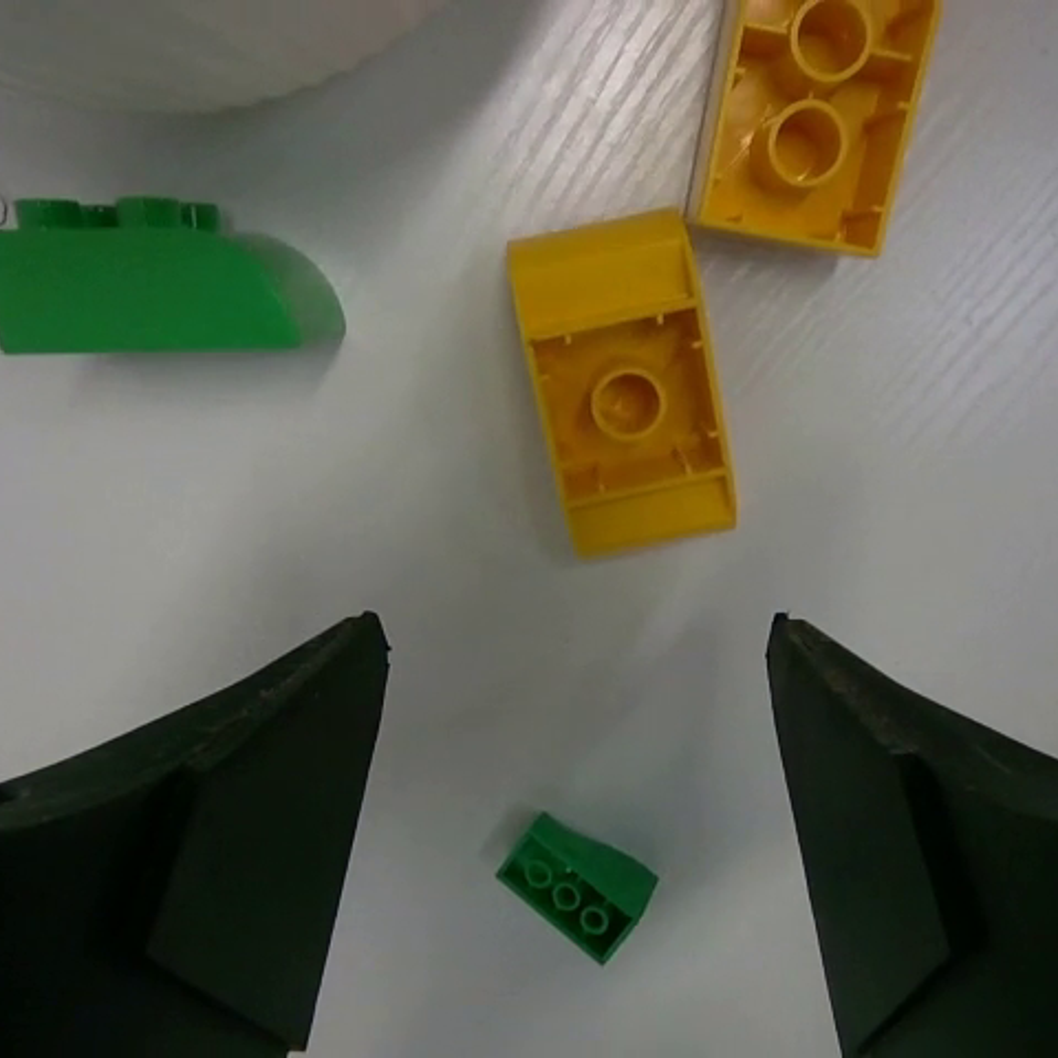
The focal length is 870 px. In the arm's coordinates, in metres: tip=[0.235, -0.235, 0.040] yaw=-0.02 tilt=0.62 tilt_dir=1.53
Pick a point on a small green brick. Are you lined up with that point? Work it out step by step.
Small green brick: pixel (576, 887)
Where the gripper would land if lowered vertically: (577, 576)
Offset right in the image ≈ -0.002 m
Offset up in the image ≈ -0.070 m
Image right, in the arm's axes = (cos(yaw), sin(yaw)) = (cos(-0.02), sin(-0.02)) = (1.000, -0.020)
Image up, in the arm's axes = (-sin(yaw), cos(yaw)) = (0.020, 1.000)
Move = offset right × image right + offset up × image up = -0.002 × (1.000, -0.020) + (-0.070) × (0.020, 1.000) = (-0.003, -0.070) m
New position = tip + move = (0.235, -0.235) + (-0.003, -0.070) = (0.232, -0.305) m
Distance to move = √((-0.003)² + (-0.070)²) = 0.070 m
Lined up (within 0.02 m)? 0.070 ≥ 0.02, so no
